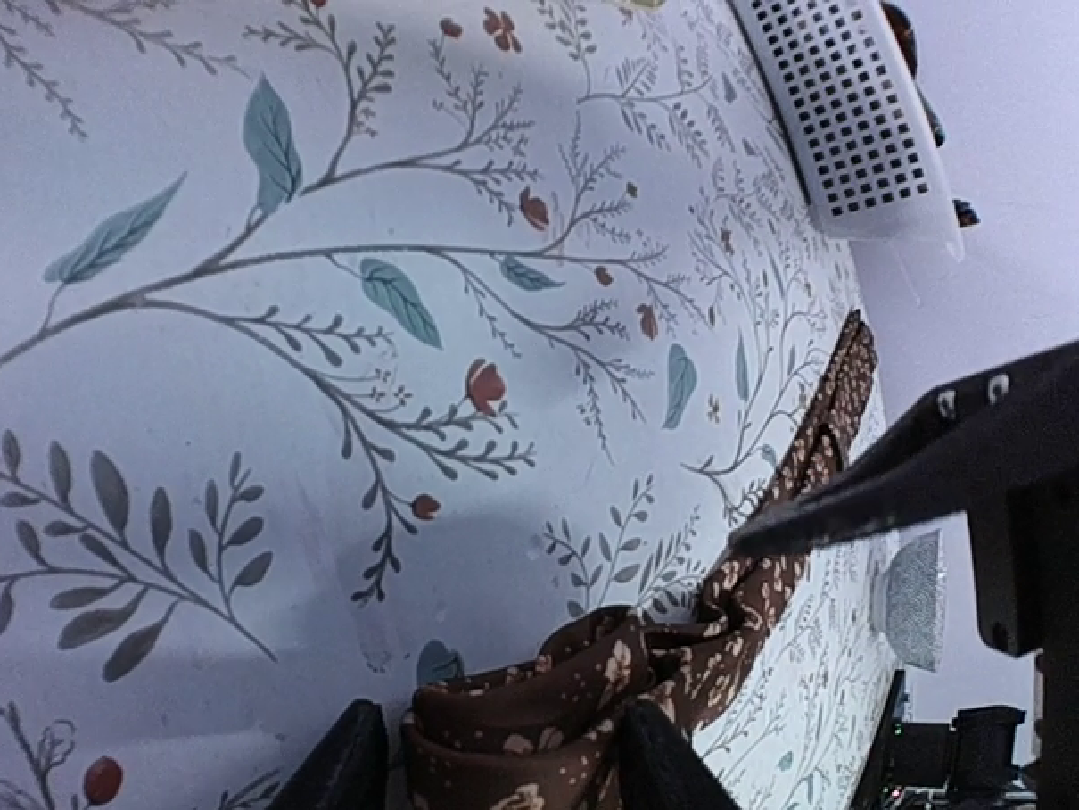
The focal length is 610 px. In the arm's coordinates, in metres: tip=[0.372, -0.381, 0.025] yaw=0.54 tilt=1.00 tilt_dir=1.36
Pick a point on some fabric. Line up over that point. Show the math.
Fabric: at (510, 748)
Spot straight below the gripper: (504, 727)
Offset right in the image ~ -0.013 m
Offset up in the image ~ 0.002 m
Image right, in the arm's axes = (cos(yaw), sin(yaw)) = (cos(0.54), sin(0.54)) = (0.858, 0.514)
Image up, in the arm's axes = (-sin(yaw), cos(yaw)) = (-0.514, 0.858)
Move = offset right * image right + offset up * image up = -0.013 * (0.858, 0.514) + 0.002 * (-0.514, 0.858) = (-0.012, -0.005) m
Target = tip + move = (0.372, -0.381) + (-0.012, -0.005) = (0.360, -0.386) m
Distance to move = sqrt((-0.012)**2 + (-0.005)**2) = 0.013 m
Lined up to begin with (within 0.02 m)? 0.013 < 0.02, so yes
